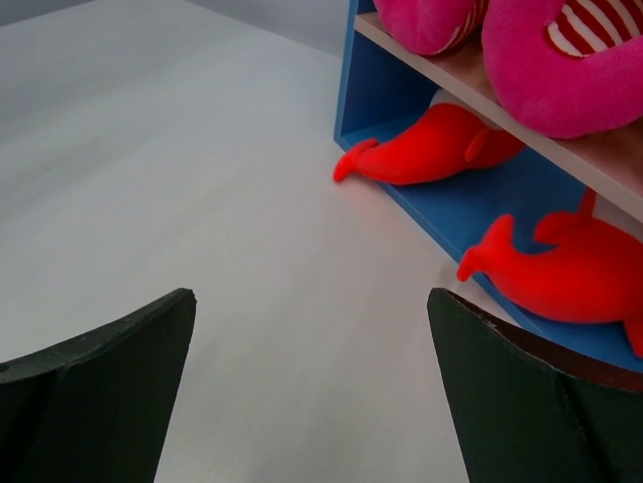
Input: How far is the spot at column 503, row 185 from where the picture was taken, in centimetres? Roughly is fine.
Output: 42 centimetres
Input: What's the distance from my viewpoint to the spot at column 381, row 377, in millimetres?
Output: 280 millimetres
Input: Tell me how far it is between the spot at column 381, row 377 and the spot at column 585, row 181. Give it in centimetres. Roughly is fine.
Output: 18 centimetres
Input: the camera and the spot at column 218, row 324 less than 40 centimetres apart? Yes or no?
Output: Yes
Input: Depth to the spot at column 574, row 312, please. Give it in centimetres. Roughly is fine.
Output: 28 centimetres
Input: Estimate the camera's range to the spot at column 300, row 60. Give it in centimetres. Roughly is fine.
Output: 60 centimetres
